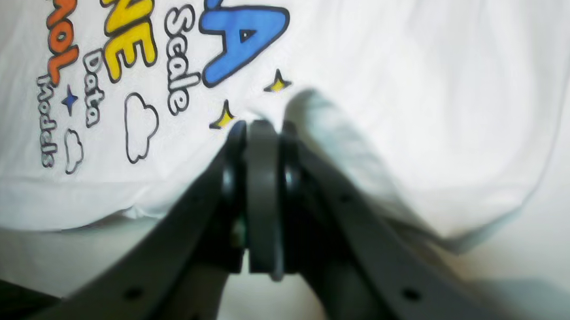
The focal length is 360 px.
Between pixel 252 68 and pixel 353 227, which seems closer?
pixel 353 227

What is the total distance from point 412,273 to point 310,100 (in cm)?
15.5

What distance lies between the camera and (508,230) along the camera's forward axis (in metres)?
0.164

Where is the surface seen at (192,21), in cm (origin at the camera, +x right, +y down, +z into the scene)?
(-6.9, -10.4, 26.8)

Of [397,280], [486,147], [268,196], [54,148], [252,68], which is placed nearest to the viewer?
[397,280]

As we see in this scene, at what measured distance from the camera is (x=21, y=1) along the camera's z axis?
423 millimetres

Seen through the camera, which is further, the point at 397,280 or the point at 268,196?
the point at 268,196

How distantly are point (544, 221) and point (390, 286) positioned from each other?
13.5cm

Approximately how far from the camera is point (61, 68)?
1.225ft

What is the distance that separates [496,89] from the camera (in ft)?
0.543

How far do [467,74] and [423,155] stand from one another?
0.140 feet

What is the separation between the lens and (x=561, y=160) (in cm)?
15.4

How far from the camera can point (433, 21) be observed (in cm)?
17.9

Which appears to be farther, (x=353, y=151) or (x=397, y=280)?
(x=353, y=151)

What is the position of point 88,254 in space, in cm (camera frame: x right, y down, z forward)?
(-18.6, 8.9, 32.9)

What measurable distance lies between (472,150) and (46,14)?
0.444 meters

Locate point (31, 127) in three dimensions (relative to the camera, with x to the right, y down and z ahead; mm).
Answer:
(-301, -39, 414)

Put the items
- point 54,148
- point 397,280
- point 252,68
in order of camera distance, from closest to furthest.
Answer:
point 397,280
point 252,68
point 54,148

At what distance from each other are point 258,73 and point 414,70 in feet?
0.323

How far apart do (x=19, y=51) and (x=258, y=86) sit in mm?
372

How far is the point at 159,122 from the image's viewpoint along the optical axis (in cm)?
29.0

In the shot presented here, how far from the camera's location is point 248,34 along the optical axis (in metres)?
0.240

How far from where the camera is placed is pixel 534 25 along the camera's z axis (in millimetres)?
158
